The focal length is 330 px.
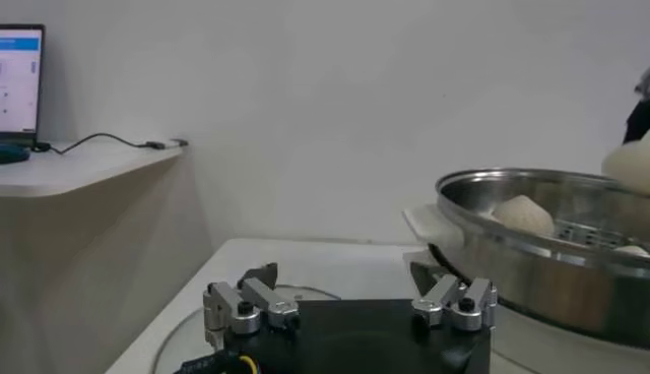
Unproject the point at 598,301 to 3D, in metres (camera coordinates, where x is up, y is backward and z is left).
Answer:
(-0.081, -0.242, -0.198)

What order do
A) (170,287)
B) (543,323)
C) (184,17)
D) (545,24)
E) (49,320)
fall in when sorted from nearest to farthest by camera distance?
(543,323) → (545,24) → (184,17) → (170,287) → (49,320)

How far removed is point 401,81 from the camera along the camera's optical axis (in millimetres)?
649

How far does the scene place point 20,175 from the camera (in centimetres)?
45.4

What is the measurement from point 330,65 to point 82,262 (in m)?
0.784

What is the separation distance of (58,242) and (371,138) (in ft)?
2.678

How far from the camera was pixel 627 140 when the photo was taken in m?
0.363

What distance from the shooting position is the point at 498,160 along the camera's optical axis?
669 millimetres

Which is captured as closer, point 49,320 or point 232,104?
point 232,104

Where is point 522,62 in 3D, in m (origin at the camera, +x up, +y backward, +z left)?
(0.238, -0.616, -0.363)

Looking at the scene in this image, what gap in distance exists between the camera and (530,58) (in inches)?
24.13

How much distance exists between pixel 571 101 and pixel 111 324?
1198mm

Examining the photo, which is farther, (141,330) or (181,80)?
(141,330)

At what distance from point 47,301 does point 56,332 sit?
10.0 cm

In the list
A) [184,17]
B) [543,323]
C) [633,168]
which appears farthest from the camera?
[184,17]

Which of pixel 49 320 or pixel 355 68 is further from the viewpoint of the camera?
pixel 49 320

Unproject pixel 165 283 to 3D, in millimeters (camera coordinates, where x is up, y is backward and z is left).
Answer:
(-233, -834, 410)

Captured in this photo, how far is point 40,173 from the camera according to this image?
46.9 centimetres

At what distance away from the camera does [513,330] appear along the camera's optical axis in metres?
0.288

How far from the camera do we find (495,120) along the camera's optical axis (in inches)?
25.54

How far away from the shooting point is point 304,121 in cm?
69.1

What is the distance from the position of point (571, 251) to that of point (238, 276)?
1.688 feet

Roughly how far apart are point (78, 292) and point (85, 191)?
0.288 metres
